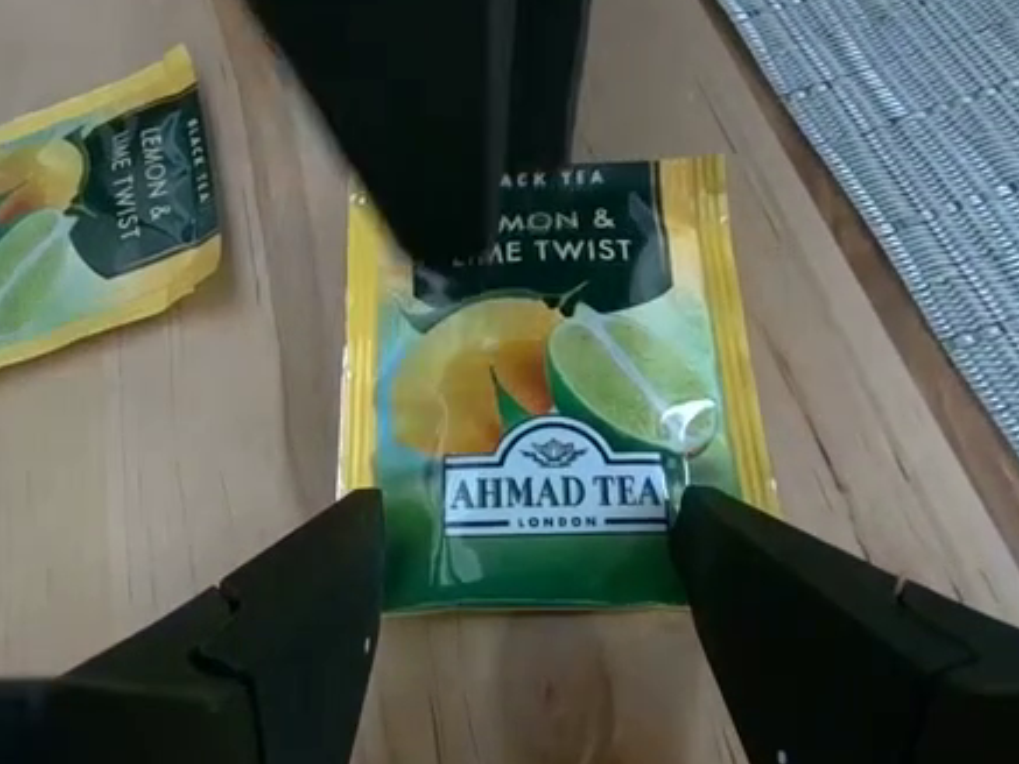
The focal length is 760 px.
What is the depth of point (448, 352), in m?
0.117
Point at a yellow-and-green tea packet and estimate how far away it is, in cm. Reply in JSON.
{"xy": [551, 394], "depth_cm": 11.3}
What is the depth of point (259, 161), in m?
0.158
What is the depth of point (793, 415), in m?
0.125
